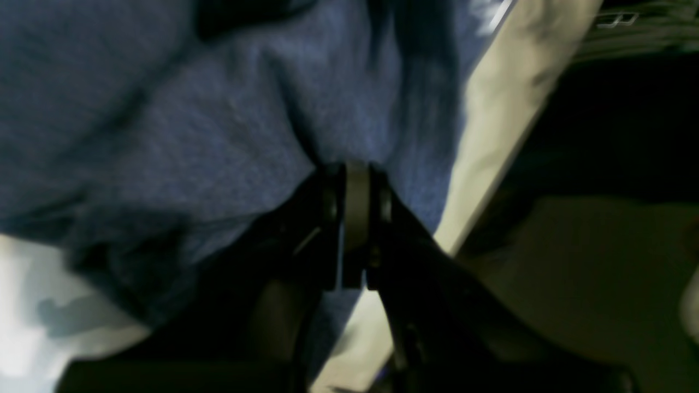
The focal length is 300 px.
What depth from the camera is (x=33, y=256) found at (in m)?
0.078

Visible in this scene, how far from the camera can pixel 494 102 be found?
22.4cm

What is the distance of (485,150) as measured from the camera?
22.8cm

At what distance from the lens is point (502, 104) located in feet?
0.758
